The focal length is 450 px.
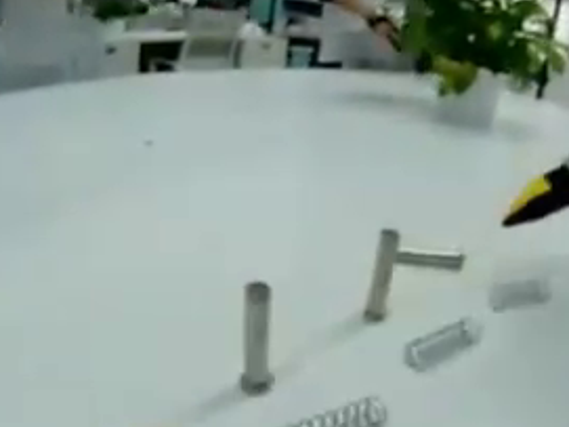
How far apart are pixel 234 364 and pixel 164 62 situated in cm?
283.9

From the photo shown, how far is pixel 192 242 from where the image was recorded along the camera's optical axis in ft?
1.120

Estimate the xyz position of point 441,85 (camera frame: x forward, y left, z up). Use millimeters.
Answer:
(839, -310, 266)

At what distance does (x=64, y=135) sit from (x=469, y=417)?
1.992 feet

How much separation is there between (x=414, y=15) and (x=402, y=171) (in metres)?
0.480

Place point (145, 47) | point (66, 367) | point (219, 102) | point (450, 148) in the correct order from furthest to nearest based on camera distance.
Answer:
point (145, 47) > point (219, 102) > point (450, 148) > point (66, 367)

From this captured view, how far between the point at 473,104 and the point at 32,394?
887mm

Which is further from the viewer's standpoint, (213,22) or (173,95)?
(213,22)

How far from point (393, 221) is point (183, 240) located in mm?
189

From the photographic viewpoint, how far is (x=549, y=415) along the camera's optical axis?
0.191 m

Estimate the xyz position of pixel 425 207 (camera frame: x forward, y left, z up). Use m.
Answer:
(0.441, -0.144, 0.007)

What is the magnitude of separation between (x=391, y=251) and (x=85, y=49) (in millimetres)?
2338

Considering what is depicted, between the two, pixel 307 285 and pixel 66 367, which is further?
pixel 307 285

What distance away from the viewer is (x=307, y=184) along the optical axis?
47.0 cm

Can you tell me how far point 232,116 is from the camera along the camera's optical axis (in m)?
0.726

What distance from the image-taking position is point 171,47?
2.716 m

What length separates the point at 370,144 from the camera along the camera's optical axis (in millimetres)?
649

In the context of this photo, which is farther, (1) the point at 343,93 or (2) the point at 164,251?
(1) the point at 343,93

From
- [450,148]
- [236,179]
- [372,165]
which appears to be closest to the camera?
[236,179]

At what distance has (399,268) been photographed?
0.328 meters

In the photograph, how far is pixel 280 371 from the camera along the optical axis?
0.224 metres

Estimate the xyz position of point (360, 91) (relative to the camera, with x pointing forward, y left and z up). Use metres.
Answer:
(1.115, -0.187, 0.317)

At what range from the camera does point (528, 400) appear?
202 millimetres
